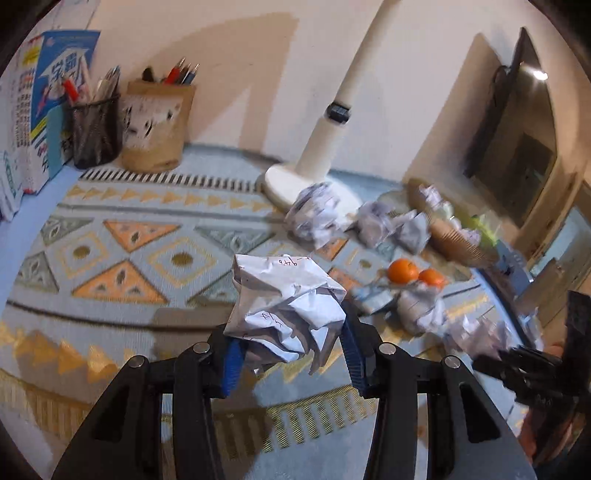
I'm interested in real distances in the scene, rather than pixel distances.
The spot at pixel <251, 401> lies at a distance from the spot at pixel <171, 129> of about 11.4 inches.
The estimated depth of the spot at pixel <308, 282> from the camera is 3.8 inches.
Relative to the camera, the spot at pixel <160, 165> sits at a depth of 9.7 inches.
The range from the camera to the spot at pixel <106, 211> is 6.9 inches.
